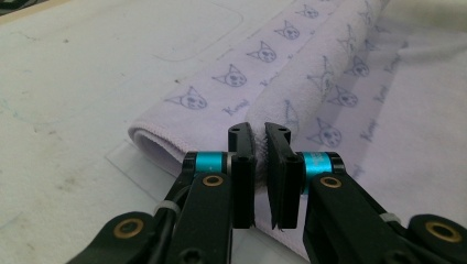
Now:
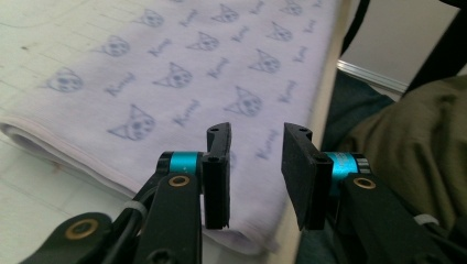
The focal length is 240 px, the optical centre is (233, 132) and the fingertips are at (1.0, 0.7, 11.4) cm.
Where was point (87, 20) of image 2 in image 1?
[221, 55]
